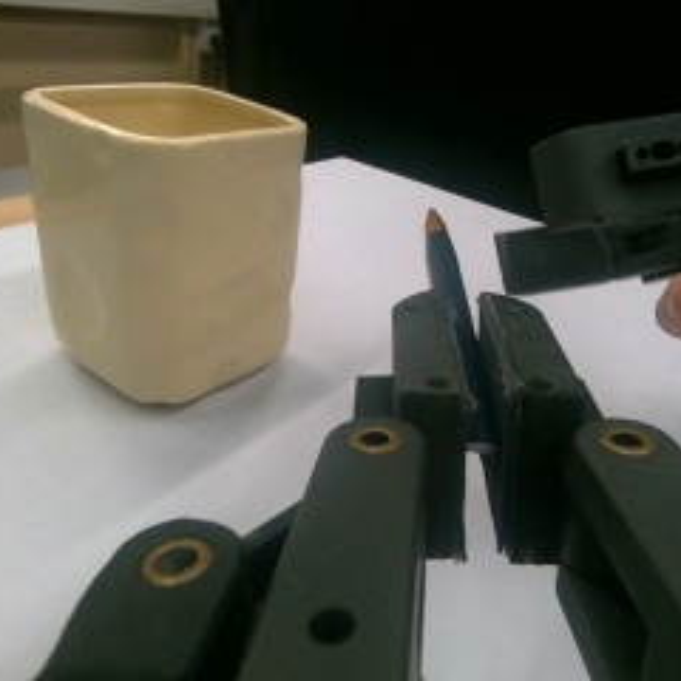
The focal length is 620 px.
- the cup - width: 0.098 m
- max dimension of the cup: 0.139 m
